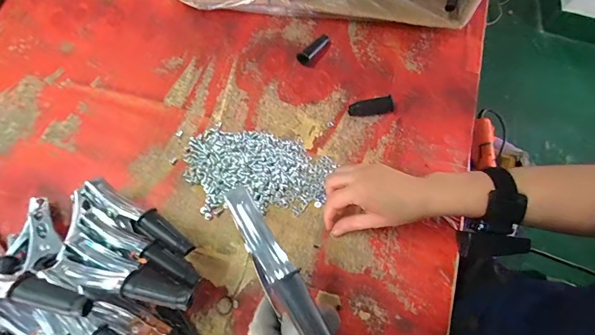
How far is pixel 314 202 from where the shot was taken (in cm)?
43.9

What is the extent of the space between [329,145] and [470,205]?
0.20 metres

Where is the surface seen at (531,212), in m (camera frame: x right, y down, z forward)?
(0.247, 0.048, 0.359)

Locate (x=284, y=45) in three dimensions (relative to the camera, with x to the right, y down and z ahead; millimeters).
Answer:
(-21, -196, 546)

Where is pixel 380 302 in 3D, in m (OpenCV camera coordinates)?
(0.098, 0.158, 0.398)

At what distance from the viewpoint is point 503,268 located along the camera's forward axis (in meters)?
0.39

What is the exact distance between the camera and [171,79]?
1.683ft

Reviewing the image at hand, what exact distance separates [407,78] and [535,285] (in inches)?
12.78

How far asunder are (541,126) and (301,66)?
4.733ft

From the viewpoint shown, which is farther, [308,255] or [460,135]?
[460,135]

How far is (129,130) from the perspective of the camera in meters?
0.48

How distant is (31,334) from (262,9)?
1.706 feet

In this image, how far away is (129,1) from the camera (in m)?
0.57

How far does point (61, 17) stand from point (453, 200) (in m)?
0.65

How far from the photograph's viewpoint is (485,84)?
1724 millimetres

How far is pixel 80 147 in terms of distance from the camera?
0.47 meters

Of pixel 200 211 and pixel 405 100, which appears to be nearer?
pixel 200 211

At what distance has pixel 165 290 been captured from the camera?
1.012 feet

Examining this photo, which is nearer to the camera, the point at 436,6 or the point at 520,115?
the point at 436,6

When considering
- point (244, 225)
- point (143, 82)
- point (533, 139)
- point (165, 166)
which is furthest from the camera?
point (533, 139)

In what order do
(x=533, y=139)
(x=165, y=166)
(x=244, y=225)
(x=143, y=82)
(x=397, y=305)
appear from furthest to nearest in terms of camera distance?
1. (x=533, y=139)
2. (x=143, y=82)
3. (x=165, y=166)
4. (x=397, y=305)
5. (x=244, y=225)

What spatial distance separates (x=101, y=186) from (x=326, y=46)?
0.38 metres

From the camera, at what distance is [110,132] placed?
478 millimetres
